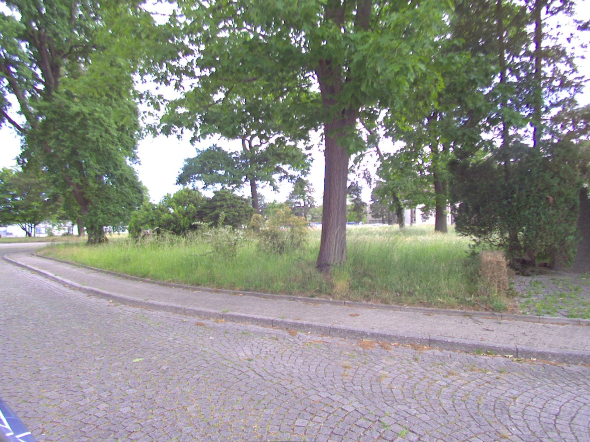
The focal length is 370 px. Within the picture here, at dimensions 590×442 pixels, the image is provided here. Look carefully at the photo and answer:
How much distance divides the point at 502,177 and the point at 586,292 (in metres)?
3.25

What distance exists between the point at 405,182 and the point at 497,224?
2334 centimetres

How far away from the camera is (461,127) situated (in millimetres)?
8382

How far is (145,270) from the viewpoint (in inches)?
417

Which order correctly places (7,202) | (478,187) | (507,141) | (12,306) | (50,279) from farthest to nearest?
(7,202) → (50,279) → (478,187) → (507,141) → (12,306)

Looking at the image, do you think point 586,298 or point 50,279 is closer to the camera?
point 586,298

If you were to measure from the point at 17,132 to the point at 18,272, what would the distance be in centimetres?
1747

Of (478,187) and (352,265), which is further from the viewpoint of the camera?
(478,187)

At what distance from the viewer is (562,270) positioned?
10.5 metres

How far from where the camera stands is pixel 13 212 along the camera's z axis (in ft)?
178

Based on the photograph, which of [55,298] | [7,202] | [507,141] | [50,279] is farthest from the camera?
[7,202]

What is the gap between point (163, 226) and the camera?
65.8ft

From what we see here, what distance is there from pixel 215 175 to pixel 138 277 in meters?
15.6

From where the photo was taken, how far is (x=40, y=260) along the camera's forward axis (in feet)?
58.4

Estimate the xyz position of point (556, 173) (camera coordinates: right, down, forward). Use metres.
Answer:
(6.38, -1.14, 9.15)

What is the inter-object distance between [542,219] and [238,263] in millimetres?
8162

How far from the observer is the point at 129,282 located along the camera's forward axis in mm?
9887

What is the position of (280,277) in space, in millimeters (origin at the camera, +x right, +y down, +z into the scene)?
(-341, 1211, 8161)

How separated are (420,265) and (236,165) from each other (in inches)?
890

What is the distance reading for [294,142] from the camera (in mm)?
9459

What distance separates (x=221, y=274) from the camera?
8993 millimetres

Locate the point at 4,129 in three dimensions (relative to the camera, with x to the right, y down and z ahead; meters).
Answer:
(-24.93, -7.60, 30.80)
